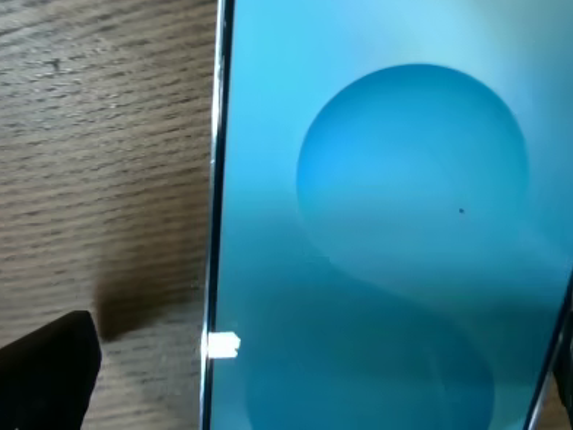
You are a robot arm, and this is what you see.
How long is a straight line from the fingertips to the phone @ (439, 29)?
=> about 6.2cm
